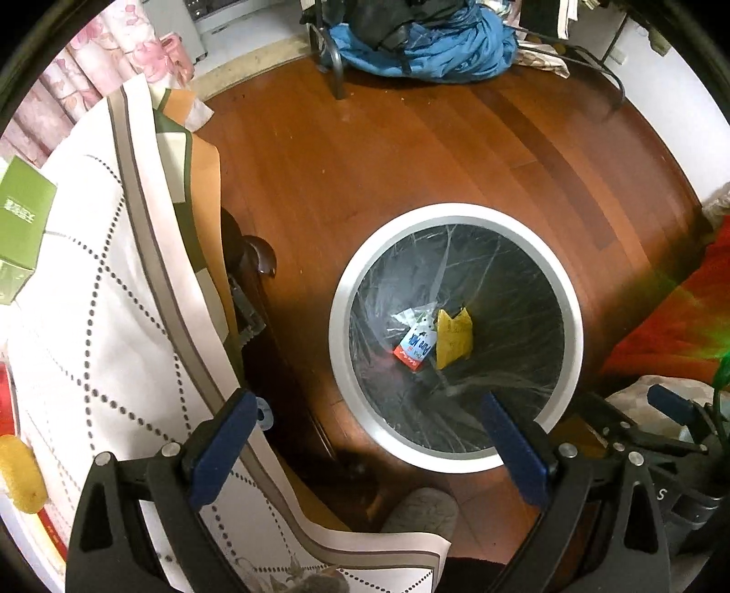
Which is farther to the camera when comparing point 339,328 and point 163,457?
point 339,328

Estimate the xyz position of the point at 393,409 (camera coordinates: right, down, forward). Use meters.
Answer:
(0.028, 0.104, 0.277)

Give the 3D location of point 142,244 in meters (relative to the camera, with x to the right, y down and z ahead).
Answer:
(-0.134, -0.039, 0.123)

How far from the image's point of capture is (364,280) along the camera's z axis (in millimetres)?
269

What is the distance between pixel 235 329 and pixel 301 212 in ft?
1.097

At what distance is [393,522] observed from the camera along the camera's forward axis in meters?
0.377

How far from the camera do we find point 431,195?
0.558 metres

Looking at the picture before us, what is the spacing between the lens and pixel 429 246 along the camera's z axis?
0.987 feet

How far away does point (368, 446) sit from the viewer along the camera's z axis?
467mm

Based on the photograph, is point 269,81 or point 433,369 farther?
point 269,81

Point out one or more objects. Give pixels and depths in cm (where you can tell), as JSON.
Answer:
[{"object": "round white-rimmed trash bin", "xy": [456, 266], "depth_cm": 34.5}, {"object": "blue bag", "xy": [424, 40]}, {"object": "blue-and-red milk carton", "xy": [414, 345], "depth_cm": 44.2}, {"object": "green box", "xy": [20, 228]}, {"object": "white dotted cloth", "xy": [92, 319]}, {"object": "yellow snack bag", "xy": [453, 338], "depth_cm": 43.1}]

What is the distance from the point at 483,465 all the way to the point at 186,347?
9.75 inches

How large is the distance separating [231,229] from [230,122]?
534 millimetres

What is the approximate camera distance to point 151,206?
0.451ft

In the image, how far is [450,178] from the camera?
566 mm

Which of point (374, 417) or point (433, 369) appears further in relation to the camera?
point (433, 369)

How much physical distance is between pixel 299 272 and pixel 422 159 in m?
0.382

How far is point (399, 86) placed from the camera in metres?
0.639
